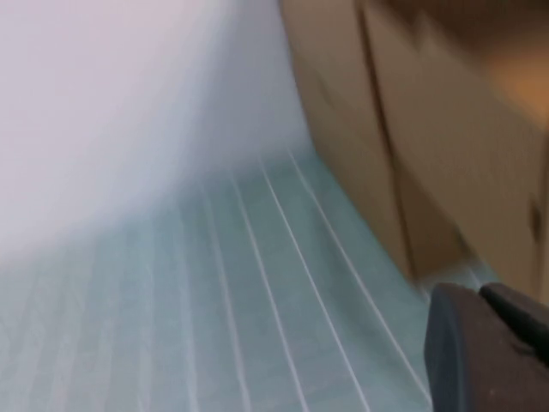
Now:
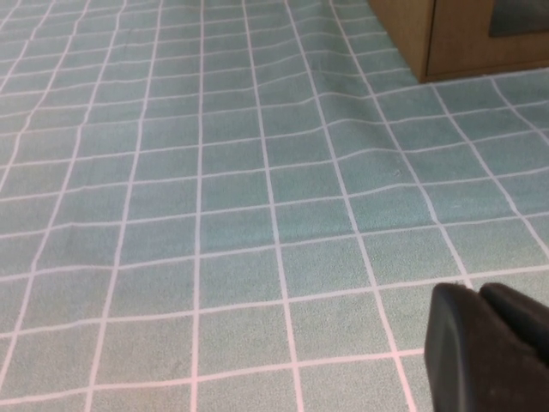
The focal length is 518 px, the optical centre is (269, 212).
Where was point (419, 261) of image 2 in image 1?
out of view
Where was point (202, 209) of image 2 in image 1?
out of view
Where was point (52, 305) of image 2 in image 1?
out of view
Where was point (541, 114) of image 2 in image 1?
hidden
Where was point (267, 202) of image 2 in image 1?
out of view
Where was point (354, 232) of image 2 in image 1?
out of view
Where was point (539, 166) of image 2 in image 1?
hidden
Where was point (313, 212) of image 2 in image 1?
out of view
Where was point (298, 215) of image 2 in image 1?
out of view
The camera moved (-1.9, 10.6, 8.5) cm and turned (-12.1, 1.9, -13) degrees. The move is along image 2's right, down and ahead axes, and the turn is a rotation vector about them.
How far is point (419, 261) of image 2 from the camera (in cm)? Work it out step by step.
Same point in image 1: out of view, so can't triangulate
Depth ≈ 28.4 cm
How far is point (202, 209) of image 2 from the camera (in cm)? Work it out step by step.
Same point in image 1: out of view, so can't triangulate
Depth ≈ 32.9 cm
